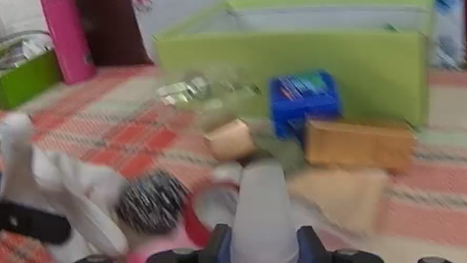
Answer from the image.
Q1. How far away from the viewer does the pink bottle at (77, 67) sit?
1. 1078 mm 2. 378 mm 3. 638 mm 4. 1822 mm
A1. 3.

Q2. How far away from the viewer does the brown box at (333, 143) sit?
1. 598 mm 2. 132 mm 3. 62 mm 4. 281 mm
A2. 4.

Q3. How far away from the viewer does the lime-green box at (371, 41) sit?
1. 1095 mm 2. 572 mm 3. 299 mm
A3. 3.

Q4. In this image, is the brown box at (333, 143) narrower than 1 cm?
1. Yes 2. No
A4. 2.

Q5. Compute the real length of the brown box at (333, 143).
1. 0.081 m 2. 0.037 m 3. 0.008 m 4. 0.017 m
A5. 1.

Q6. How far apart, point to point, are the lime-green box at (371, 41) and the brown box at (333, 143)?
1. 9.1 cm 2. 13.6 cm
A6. 1.

